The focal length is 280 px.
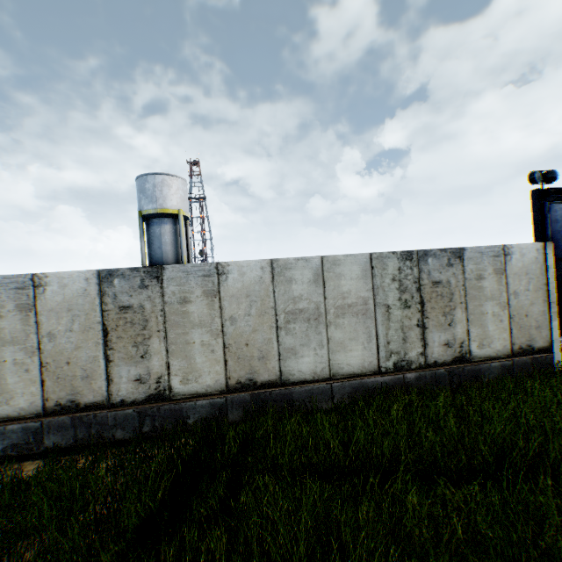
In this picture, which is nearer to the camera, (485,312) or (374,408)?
(374,408)

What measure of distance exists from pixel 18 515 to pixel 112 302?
3531mm

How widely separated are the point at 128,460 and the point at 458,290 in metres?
7.96

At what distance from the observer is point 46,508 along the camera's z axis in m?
3.76

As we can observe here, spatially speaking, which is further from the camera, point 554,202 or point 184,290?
point 554,202

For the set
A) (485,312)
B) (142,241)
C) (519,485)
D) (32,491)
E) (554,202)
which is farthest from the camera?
(142,241)

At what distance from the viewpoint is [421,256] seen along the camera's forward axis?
700cm

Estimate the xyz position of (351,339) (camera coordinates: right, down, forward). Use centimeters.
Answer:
(169, 140, 673)

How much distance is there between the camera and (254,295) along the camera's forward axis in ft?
21.0

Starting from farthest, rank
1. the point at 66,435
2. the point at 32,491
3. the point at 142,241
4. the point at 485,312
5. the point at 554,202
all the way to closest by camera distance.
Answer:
the point at 142,241, the point at 554,202, the point at 485,312, the point at 66,435, the point at 32,491

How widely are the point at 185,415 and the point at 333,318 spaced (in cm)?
394

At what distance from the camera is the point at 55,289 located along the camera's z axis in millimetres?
5824

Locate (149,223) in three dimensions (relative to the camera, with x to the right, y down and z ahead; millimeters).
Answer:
(-10877, -4765, 23281)

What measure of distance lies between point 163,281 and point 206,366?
2102 millimetres

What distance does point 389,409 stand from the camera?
572 cm

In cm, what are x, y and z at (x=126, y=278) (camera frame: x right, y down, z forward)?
(-332, -5, 602)

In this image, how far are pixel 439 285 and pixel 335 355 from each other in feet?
10.4

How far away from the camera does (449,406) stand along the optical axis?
6113mm

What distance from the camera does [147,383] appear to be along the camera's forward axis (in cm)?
606

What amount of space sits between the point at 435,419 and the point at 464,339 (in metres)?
2.84

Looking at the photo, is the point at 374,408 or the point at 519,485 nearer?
the point at 519,485

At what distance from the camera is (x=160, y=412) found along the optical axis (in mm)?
6059

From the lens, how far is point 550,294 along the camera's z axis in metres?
7.48
